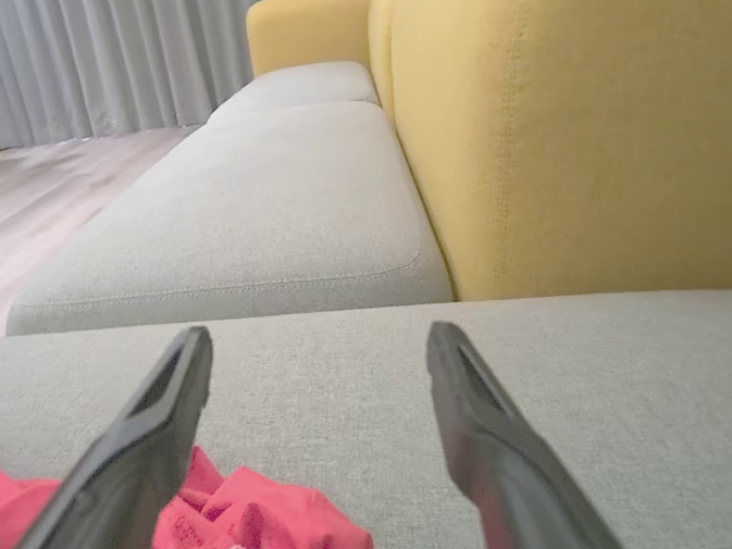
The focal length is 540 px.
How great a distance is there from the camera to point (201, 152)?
3.555ft

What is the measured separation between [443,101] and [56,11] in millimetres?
3733

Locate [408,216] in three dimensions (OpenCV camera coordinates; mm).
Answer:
(56, -78, 743)

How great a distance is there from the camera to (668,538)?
24.0 centimetres

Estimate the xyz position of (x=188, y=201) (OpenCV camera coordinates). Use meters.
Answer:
(-0.265, -0.109, 0.784)

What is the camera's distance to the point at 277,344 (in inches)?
16.19

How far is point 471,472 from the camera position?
0.273ft

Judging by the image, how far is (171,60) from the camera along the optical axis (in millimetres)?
3527

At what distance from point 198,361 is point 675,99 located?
1.661 feet

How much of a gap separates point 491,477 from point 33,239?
216.7cm

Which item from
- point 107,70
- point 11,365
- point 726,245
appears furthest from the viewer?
point 107,70

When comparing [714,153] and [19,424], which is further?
[714,153]

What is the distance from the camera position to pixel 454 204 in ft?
2.17

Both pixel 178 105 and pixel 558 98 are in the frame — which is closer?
pixel 558 98

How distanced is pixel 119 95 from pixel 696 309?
3947mm

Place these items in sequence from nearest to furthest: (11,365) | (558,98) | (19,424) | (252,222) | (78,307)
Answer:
(19,424)
(11,365)
(558,98)
(78,307)
(252,222)

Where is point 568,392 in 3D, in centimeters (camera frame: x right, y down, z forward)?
(12.1, 7.2, 33.3)

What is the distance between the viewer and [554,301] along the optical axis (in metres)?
0.47

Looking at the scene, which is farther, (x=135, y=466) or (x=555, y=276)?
(x=555, y=276)

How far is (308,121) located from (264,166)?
15.65 inches

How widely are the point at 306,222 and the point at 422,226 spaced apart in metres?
0.15

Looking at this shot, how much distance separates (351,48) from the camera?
2690 mm

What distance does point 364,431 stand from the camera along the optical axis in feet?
1.01
